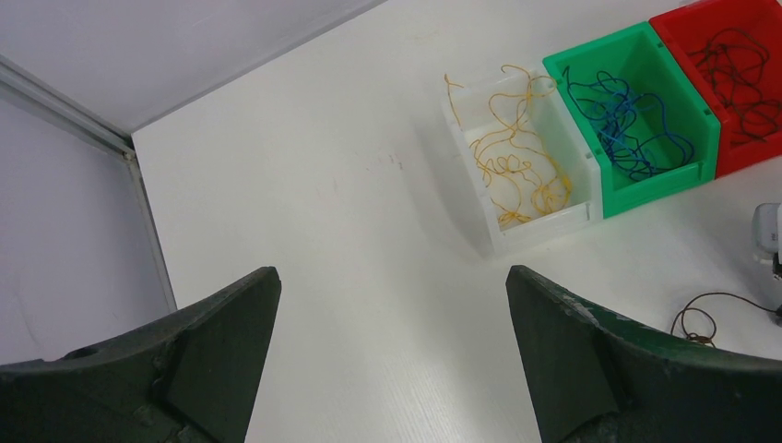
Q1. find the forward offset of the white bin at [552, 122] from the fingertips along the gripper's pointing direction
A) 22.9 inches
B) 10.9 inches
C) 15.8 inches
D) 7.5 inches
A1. B

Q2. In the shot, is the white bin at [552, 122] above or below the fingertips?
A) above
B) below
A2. A

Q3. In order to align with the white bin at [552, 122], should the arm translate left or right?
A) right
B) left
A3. A

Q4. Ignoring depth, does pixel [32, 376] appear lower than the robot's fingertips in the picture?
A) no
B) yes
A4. B

